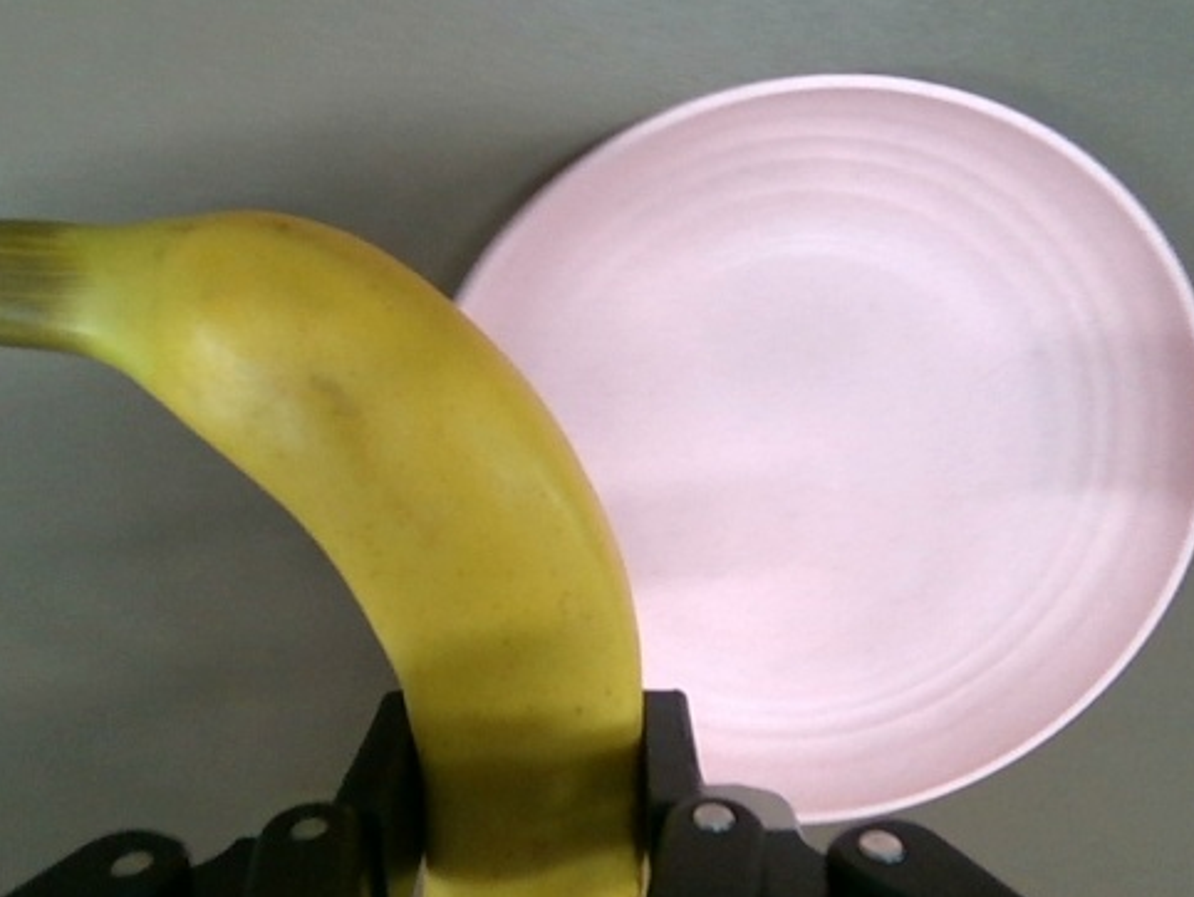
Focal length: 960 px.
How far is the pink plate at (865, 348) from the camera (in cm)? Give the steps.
True size ≈ 19.2 cm
Edges: (726, 93), (1043, 738)
Size in the image = √((1043 − 726)² + (738 − 93)²) = 719 px
Distance from the camera = focal length × true size / size in the image = 960 × 19.2 / 719 = 25.6 cm
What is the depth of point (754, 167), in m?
0.235
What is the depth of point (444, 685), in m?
0.128
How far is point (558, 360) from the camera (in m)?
0.247
